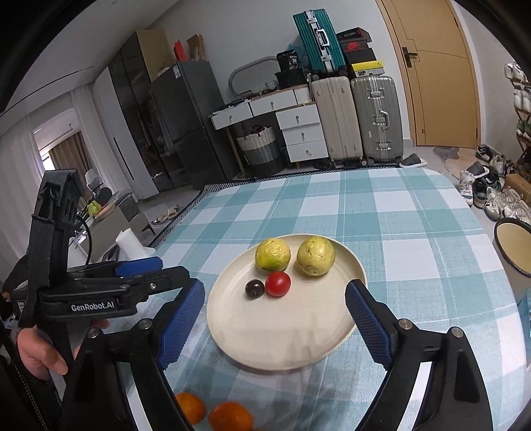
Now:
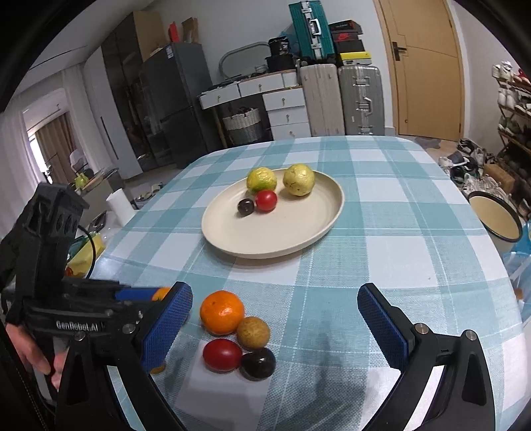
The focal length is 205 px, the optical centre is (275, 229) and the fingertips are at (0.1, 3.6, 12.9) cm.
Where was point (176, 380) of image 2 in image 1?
out of view
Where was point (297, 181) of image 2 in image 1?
[313, 264]
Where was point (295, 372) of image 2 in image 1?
out of view
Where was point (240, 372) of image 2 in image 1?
out of view
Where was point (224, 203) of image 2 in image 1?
[231, 281]
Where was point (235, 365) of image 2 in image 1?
out of view
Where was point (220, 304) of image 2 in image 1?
[228, 419]
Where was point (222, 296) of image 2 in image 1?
[231, 411]
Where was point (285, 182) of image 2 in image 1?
[299, 261]
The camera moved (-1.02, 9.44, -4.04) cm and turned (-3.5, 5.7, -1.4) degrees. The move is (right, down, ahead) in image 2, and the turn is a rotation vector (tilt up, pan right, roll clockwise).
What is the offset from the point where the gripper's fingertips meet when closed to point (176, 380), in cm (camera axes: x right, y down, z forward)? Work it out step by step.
Same point in image 1: out of view, so can't triangulate
Depth ~ 13.3 cm
Right of the camera ~ -9.2 cm
Down from the camera ~ 14.0 cm
Offset = (right, down, depth) - fingertips = (-9.2, 14.0, 13.3) - (0.1, 3.6, 12.9) = (-9.3, 10.4, 0.4) cm
Would closing now pinch that exact spot? no
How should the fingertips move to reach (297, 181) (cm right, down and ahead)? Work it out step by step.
Same point in image 1: (313, 264)
Lens distortion: small
With the camera's turn undone = (313, 264) rotated by (3.5, -5.7, 1.4) degrees = (291, 252)
Parallax in y = 252 - 181 = 71 px
Pixels from centre = 252 - 229 = 23 px
Depth = (focal length * move down - pixels from centre * move ahead) / parallax = (205 * 9.44 - 23 * (-4.04)) / 71 = (1935.2 - (-92.92)) / 71 = 2028.12 / 71 = 28.6 cm
Right of the camera ~ 3.1 cm
Down from the camera ~ -6.9 cm
Offset = (right, down, depth) - fingertips = (3.1, -6.9, 28.6) - (0.1, 3.6, 12.9) = (3.0, -10.5, 15.7) cm
Would closing now pinch that exact spot? no
